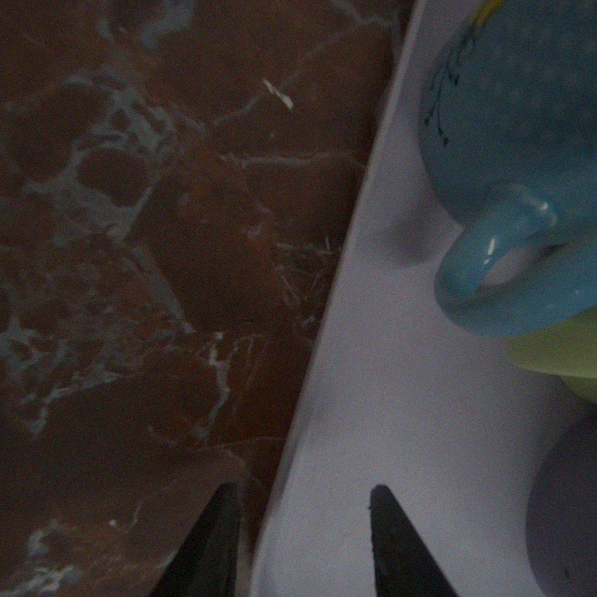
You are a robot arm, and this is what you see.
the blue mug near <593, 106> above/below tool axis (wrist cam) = 9 cm up
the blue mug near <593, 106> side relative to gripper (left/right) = right
